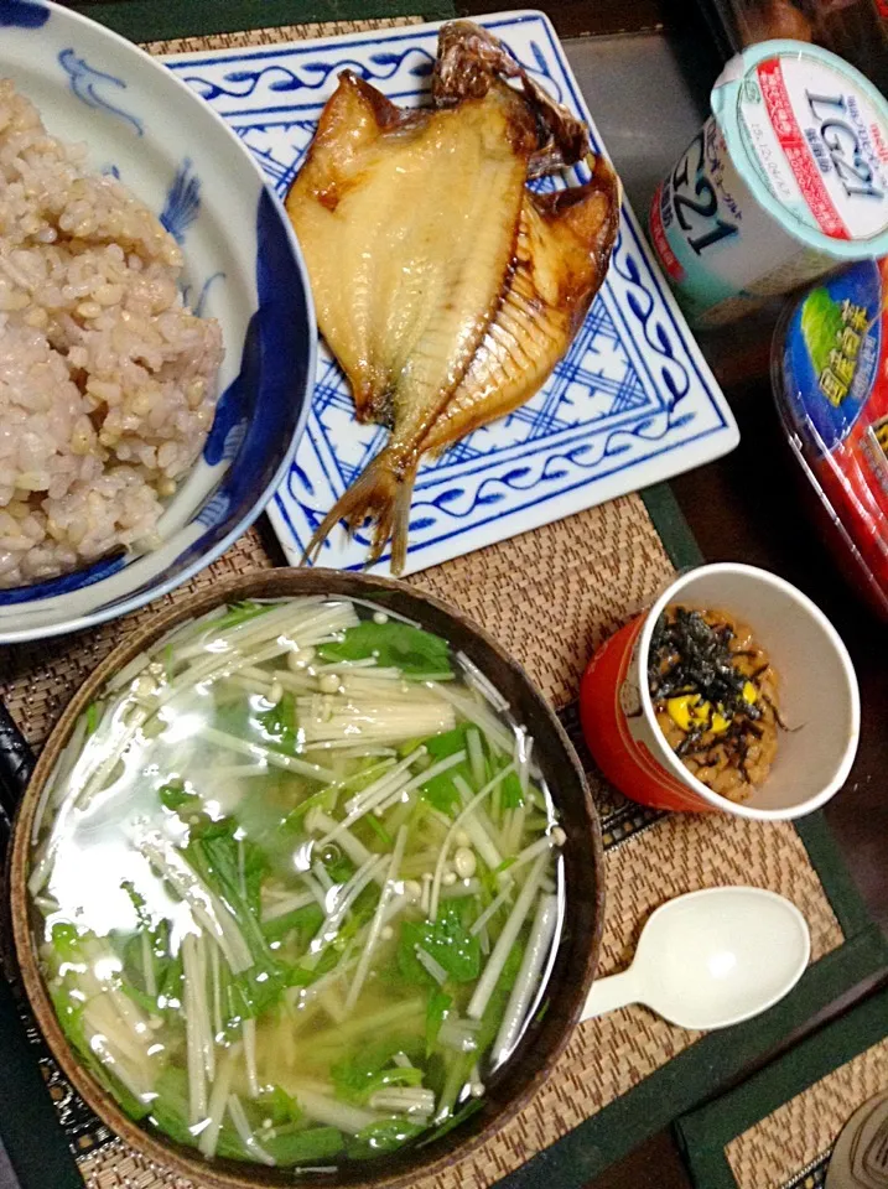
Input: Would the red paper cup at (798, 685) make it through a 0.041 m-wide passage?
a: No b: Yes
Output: a
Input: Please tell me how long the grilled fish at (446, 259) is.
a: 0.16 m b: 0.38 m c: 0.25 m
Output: a
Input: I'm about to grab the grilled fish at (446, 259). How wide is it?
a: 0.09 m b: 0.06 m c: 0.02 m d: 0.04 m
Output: a
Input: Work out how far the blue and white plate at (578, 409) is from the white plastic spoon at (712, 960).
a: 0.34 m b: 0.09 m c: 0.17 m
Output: c
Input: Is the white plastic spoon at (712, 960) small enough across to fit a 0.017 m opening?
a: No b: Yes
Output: a
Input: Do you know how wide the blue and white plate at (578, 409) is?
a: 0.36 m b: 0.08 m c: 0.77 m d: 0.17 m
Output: d
